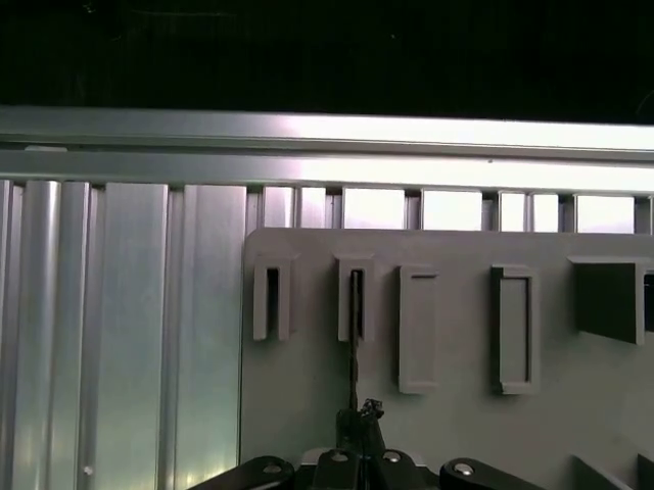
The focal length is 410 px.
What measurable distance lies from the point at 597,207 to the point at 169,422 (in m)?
0.242

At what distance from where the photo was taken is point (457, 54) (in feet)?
3.039

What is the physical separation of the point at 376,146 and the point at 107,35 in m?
0.964

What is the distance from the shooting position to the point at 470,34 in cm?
92.9

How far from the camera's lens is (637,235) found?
0.202m

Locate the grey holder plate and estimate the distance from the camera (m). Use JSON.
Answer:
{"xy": [308, 388], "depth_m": 0.195}

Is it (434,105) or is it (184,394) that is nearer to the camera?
(184,394)

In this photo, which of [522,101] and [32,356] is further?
[522,101]

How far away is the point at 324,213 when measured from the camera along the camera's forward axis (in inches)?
7.94

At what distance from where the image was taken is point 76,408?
198 mm

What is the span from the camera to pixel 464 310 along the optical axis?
196 mm

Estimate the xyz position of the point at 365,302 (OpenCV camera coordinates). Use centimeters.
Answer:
(1.7, 2.2, 17.2)

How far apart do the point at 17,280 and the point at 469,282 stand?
0.222 m

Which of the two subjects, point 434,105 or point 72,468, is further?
point 434,105

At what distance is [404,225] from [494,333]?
0.222ft

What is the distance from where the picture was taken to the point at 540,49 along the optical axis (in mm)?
934

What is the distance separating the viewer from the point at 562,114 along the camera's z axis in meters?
0.948

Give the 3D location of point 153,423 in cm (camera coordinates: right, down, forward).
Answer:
(-8.5, 8.5, 19.9)
